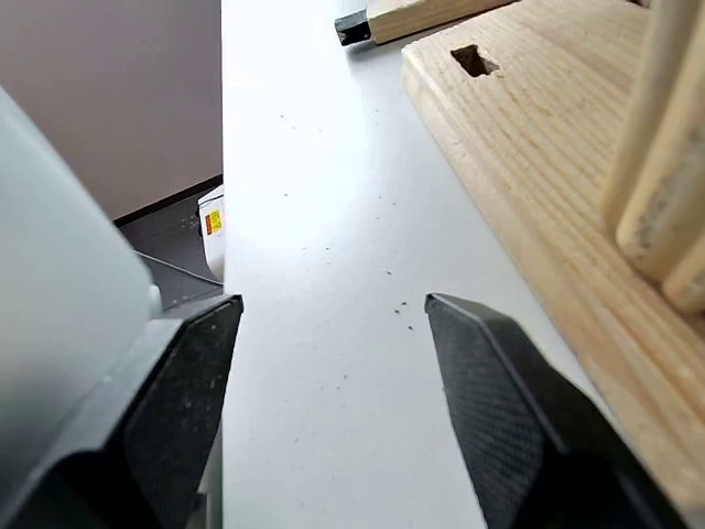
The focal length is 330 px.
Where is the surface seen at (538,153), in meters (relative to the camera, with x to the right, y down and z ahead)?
(0.081, -0.055, 0.142)

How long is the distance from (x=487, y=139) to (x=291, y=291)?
0.118 meters

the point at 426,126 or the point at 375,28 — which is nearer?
the point at 426,126

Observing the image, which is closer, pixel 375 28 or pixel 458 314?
pixel 458 314

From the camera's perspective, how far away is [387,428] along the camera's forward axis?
0.114m

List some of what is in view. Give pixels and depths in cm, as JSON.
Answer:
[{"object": "board", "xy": [552, 143], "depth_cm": 14.2}]

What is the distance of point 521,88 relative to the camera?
16.8cm

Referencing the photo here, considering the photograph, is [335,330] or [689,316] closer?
[689,316]

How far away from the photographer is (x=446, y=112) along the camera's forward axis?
6.97 inches

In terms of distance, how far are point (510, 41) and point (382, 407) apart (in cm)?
21.3

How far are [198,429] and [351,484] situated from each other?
0.197ft

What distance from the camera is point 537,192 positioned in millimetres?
132

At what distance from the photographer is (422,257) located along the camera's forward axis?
0.486ft

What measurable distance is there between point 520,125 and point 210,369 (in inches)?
6.47

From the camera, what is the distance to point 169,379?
6.1 centimetres

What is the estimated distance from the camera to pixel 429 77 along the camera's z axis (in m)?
0.201

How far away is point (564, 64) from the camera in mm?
167

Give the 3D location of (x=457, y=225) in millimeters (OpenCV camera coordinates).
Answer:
(50, -27, 151)
